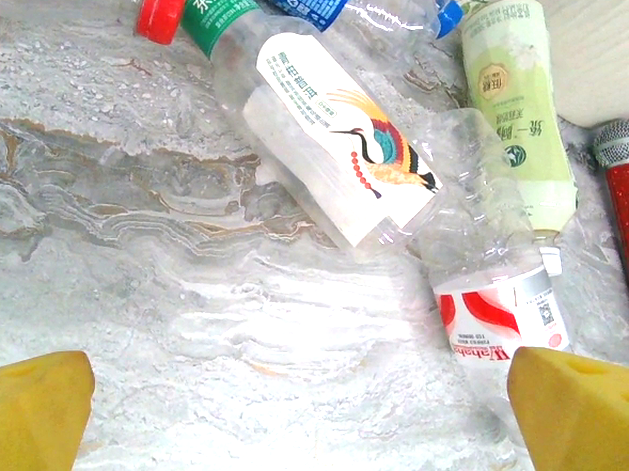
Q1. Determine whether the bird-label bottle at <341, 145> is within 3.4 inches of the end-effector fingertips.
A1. no

